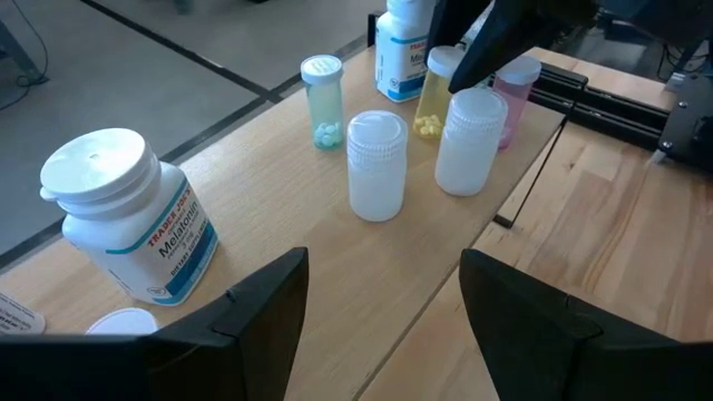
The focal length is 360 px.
**Quick check: fingertips to the pink bottle at pixel <516, 77>, along the approach axis, how far? Measure in mm. Number only.**
140

**On which side, left or right, of the fingers is the pink bottle at pixel <516, 77>?**
right

**so is the pale yellow bottle at pixel <447, 55> left of the tool tip or what**
no

**How far forward, along the gripper's axis, is the pale yellow bottle at pixel <447, 55> from the tips of the jaws? Measure in mm. Number only.**
136

